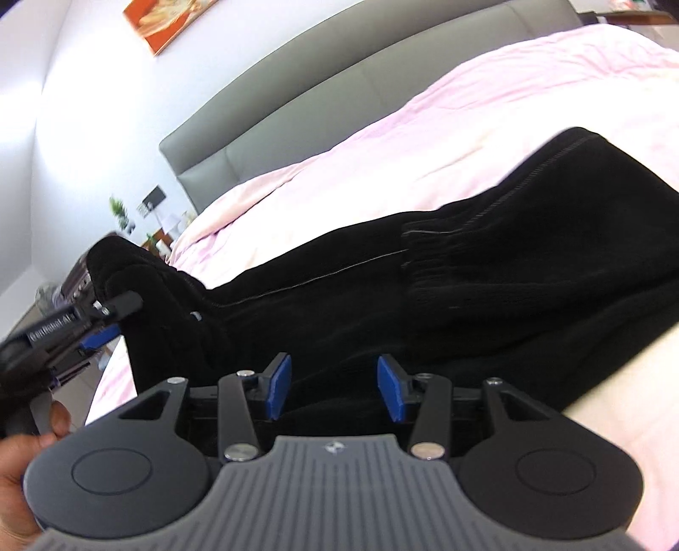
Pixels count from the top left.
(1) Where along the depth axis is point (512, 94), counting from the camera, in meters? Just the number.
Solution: 0.553
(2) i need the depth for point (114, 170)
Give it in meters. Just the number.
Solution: 1.470
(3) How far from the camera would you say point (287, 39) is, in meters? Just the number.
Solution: 1.046
